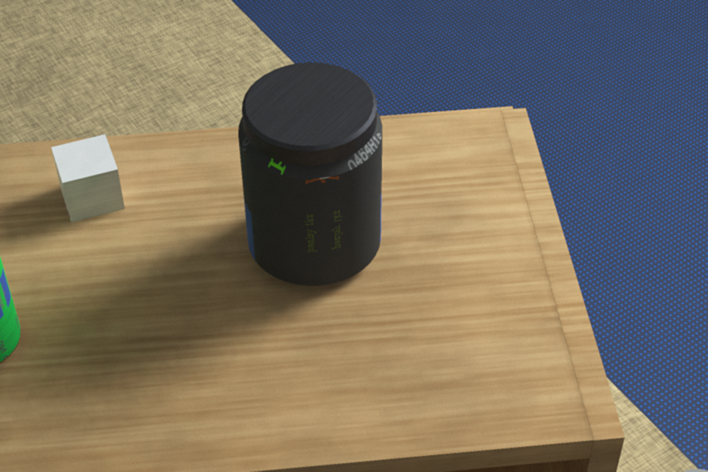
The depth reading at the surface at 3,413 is 75.0 cm.
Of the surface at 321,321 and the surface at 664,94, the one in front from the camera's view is the surface at 321,321.
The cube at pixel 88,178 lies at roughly 83.4 cm from the camera.
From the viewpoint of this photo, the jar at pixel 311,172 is 74.4 cm away.
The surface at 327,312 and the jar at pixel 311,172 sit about 10.0 cm from each other.
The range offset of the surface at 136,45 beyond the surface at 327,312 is 67.4 cm.
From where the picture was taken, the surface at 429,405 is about 75.2 cm away.
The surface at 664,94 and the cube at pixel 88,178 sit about 202.8 cm from each other.
